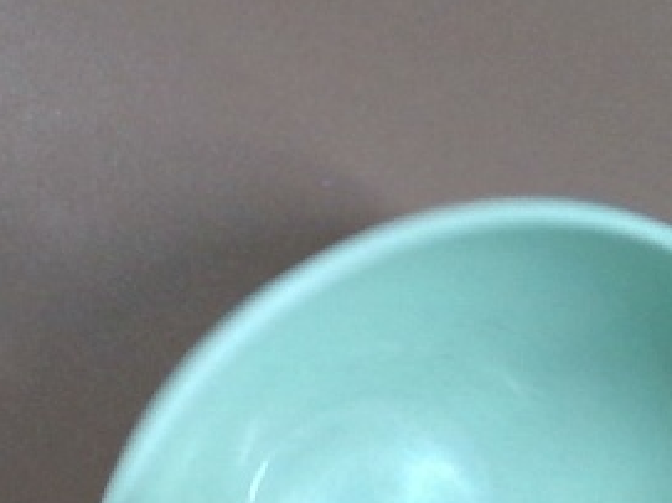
I want to know how far the surface at (241,33) is from the surface at (343,417). (Unit: centimeters) Leave out the unit. -> 9.3
How much distance separates the camera from the surface at (239,177) in centimeters? Leave out the unit. -> 21.5
What's the camera-distance offset of the surface at (536,139) beyond the surface at (588,432) in centimeters? Leave out the unit. -> 4.7
What's the range from the camera to the surface at (343,417) in centimeters? Leave out the unit. -> 18.0
Please tell me the depth of the surface at (241,33) as seen from the camera. (Unit: centimeters) Leave out the unit. -> 22.0
Depth estimate for the surface at (551,85), please. (Unit: centimeters) Leave out the unit. -> 23.1
The surface at (524,33) is how far from the camera in centimeters? Leave out the unit. -> 23.1
How far does the surface at (588,432) sit from the surface at (551,85) in centimeters? Leave out the unit. -> 8.6
